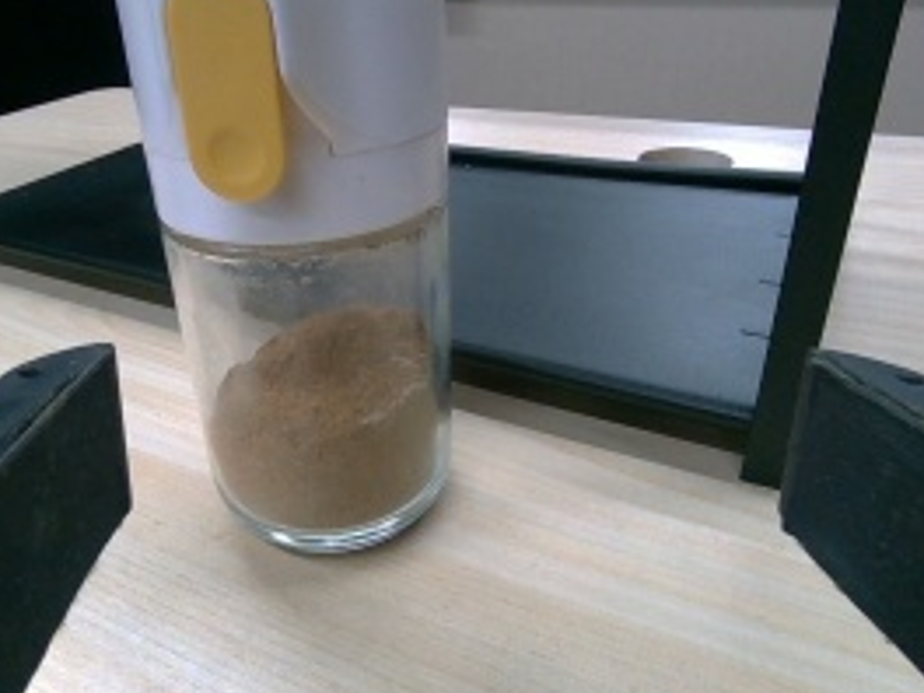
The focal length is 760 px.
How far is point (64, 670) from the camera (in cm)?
18.3
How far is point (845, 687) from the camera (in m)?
0.164
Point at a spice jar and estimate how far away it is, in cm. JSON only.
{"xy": [281, 26], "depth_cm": 13.6}
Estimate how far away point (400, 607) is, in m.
0.191
